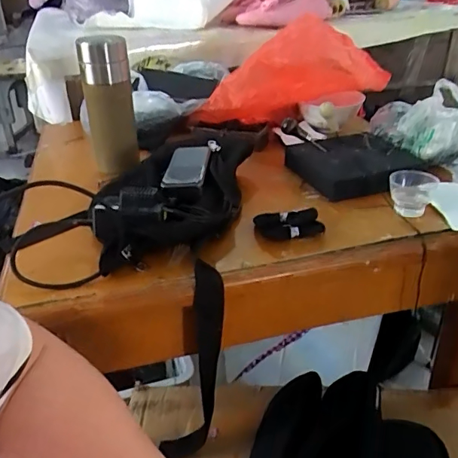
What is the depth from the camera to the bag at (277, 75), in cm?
79.6
